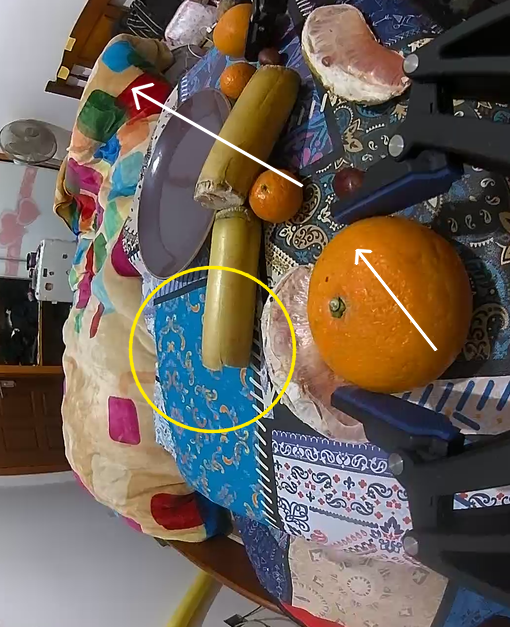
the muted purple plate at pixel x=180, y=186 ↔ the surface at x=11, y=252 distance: 198.8cm.
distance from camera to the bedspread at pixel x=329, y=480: 15.7cm.
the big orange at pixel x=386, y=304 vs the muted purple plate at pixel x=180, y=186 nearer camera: The big orange.
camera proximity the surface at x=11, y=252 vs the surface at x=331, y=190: The surface at x=331, y=190.
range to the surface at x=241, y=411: 22.0cm.
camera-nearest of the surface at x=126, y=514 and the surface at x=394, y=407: The surface at x=394, y=407.
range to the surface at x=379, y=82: 11.5cm.
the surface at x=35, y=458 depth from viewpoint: 181.3cm.
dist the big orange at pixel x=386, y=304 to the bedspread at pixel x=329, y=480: 12.6cm.
